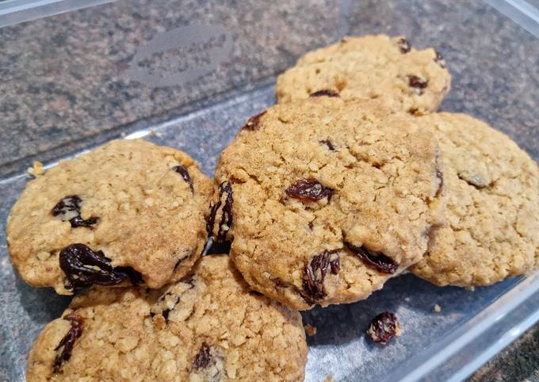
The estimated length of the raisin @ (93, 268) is twenty-five millimetres.
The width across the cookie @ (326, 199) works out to seventy-two millimetres.
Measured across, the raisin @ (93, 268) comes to eleven millimetres.
